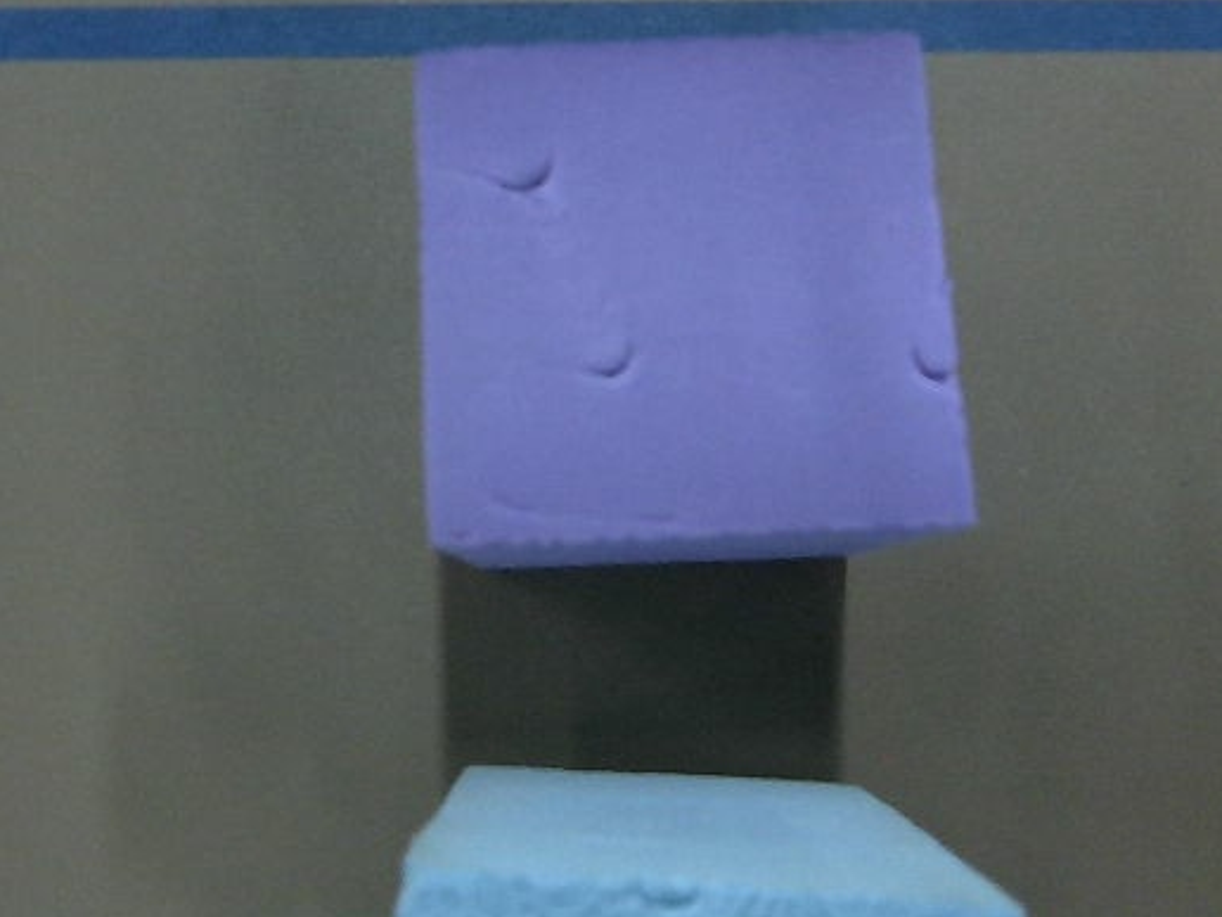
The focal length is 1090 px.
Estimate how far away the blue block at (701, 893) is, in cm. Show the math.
Physical size ≈ 5.9 cm
Opposite edges: (403, 893), (1000, 893)
Size in pixels = 1000 − 403 = 597 px
Depth = focal length × physical size ÷ size in pixels = 1090 × 5.9 ÷ 597 = 10.8 cm
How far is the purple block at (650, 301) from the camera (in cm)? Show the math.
Physical size ≈ 6.0 cm
Opposite edges: (425, 310), (948, 290)
Size in pixels = √((948 − 425)² + (310 − 290)²) = 523 px
Depth = focal length × physical size ÷ size in pixels = 1090 × 6.0 ÷ 523 = 12.5 cm
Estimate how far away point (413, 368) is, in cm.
18.7
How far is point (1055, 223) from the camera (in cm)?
19.0
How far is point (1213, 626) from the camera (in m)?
0.18
